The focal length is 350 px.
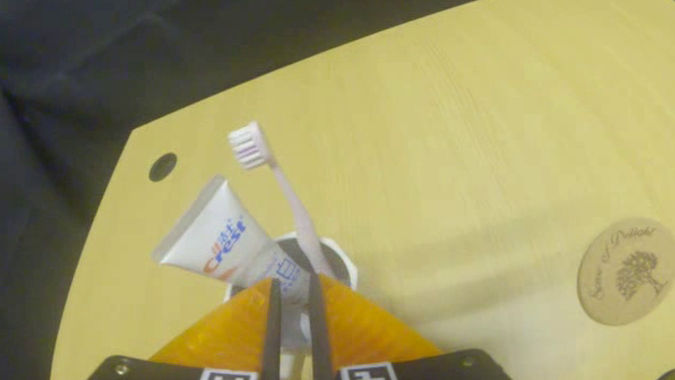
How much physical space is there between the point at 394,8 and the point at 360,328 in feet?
1.80

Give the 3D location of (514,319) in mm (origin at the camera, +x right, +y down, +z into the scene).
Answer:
(131, 112, 213)

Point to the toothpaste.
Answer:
(222, 241)

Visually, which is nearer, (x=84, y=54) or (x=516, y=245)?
(x=516, y=245)

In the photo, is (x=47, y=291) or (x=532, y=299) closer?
(x=532, y=299)

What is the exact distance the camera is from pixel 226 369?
0.273 feet

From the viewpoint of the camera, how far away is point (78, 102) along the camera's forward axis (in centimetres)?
56.0

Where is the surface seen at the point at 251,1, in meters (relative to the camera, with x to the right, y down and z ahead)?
(-0.130, -0.336, 0.458)

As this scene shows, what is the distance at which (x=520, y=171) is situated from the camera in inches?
11.07

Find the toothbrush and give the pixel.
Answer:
[304,229]

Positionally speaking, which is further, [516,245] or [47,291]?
[47,291]

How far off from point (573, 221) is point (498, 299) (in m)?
0.09

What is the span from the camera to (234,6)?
1.517 ft

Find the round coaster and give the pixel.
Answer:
(629, 271)

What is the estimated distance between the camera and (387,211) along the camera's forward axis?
31.4cm

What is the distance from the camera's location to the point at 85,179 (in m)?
0.72

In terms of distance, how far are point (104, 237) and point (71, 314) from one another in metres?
0.17

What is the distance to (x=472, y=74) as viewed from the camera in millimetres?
378

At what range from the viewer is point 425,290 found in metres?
0.26

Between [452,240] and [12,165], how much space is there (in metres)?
0.91
